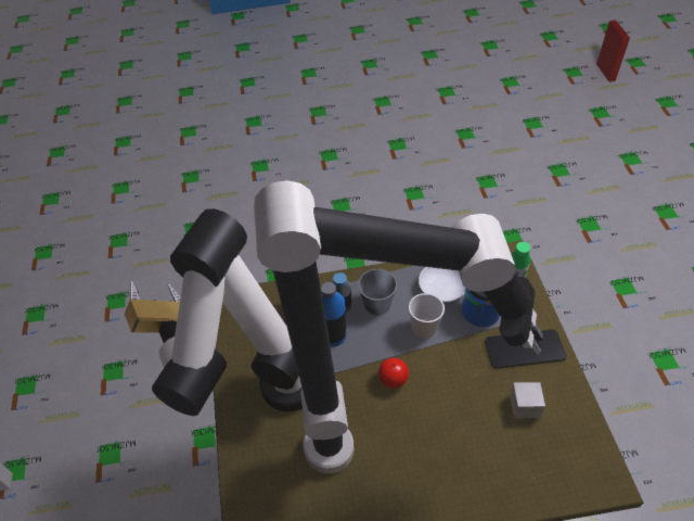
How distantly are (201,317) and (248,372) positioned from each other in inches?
14.50

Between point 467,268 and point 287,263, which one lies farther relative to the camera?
point 467,268

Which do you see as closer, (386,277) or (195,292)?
(195,292)

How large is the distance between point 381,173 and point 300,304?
2098mm

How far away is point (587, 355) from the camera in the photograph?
2.356 meters

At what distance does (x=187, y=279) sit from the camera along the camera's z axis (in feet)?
3.713

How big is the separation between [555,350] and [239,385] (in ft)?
2.251

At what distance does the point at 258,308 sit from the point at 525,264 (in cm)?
63.8

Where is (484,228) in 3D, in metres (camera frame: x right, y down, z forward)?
(0.192, -0.045, 0.957)

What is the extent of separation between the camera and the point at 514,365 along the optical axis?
4.779 feet

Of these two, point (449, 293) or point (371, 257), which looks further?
point (449, 293)

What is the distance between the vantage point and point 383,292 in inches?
62.04

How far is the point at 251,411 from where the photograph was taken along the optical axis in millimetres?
1410

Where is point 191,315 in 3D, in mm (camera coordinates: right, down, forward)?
(-265, 93, 1132)

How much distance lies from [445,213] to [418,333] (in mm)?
1357

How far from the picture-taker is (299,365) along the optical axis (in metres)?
1.045

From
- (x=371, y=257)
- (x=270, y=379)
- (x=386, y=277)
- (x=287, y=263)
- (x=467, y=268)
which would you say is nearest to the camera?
(x=287, y=263)

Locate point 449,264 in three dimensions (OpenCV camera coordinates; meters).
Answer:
(0.139, 0.005, 0.927)

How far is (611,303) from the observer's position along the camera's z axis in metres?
2.487

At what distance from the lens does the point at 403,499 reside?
1289mm

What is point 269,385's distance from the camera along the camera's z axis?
1405 millimetres

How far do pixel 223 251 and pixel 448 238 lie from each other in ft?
1.296

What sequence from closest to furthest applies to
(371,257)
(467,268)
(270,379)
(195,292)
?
(371,257), (467,268), (195,292), (270,379)
